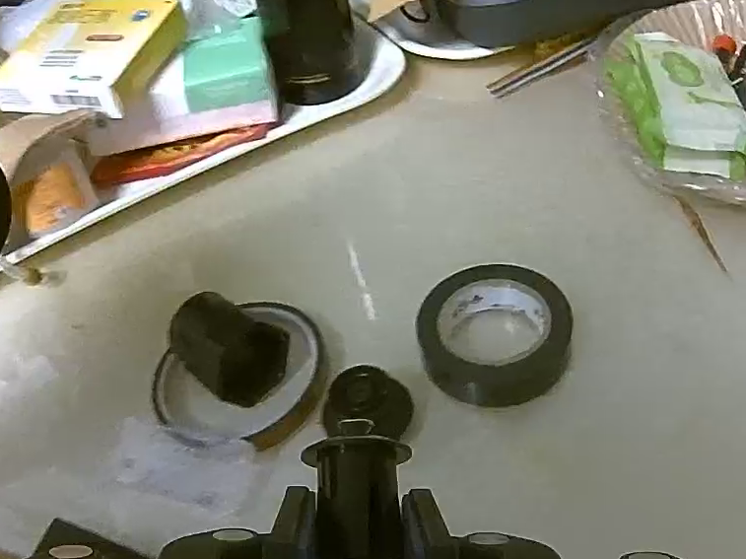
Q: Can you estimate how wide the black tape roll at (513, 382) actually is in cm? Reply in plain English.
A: Somewhere near 7.1 cm.
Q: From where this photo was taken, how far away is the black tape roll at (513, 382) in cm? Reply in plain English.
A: Depth: 31.9 cm.
